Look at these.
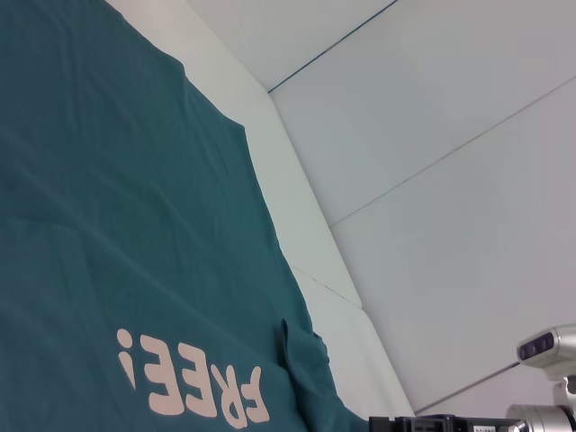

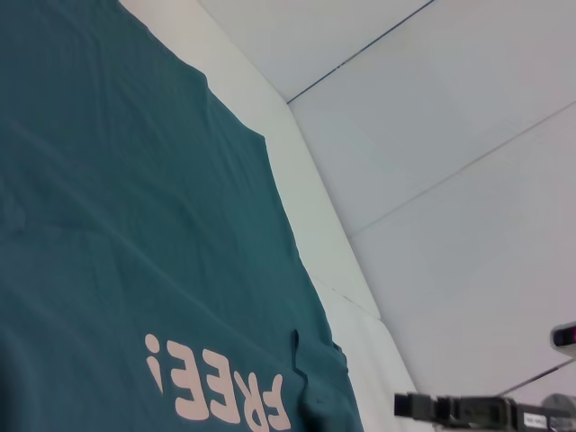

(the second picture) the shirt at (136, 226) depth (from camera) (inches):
16.3
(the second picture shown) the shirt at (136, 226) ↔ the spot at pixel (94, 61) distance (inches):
7.2
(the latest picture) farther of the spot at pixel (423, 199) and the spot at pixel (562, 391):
spot at pixel (423, 199)
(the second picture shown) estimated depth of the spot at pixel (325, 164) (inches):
44.2
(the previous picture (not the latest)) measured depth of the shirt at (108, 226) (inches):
15.7
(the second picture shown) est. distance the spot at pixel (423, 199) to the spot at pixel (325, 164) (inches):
8.9
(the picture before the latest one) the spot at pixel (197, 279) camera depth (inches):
18.7
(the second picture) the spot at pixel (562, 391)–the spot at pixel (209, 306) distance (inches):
23.3
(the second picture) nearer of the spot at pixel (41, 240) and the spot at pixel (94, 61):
spot at pixel (41, 240)
